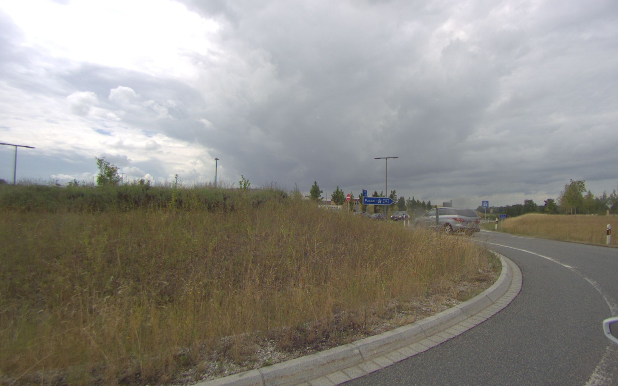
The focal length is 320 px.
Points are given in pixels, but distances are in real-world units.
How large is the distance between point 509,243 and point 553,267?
213 inches

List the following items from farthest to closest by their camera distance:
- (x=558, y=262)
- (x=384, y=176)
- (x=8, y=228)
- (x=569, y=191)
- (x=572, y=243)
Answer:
(x=569, y=191) → (x=384, y=176) → (x=572, y=243) → (x=558, y=262) → (x=8, y=228)

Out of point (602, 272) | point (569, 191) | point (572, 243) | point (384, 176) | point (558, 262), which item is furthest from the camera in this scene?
point (569, 191)

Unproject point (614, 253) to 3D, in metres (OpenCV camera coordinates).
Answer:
(10.25, 1.88, 10.69)

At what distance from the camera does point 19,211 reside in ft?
24.4

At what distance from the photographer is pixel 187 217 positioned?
25.2 ft

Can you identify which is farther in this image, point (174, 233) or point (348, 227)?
point (348, 227)

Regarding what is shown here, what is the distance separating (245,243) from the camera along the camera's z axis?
6.14 m

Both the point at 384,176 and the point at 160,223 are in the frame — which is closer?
the point at 160,223

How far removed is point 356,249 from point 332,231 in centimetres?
109

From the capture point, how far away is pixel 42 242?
5.36 meters

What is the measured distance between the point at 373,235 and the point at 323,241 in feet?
5.78

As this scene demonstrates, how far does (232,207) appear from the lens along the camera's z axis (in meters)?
9.70

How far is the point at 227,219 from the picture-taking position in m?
8.39

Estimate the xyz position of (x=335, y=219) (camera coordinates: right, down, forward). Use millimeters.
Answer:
(729, 707, 9678)

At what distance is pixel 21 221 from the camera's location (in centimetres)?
667

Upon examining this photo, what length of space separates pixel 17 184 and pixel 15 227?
3.58 meters

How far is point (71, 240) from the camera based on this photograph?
18.1 feet

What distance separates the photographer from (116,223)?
604 cm

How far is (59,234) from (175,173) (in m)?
2.90

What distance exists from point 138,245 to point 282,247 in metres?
2.75

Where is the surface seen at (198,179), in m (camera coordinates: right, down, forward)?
(-4.15, -0.54, 11.65)

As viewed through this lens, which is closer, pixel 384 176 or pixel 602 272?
pixel 602 272
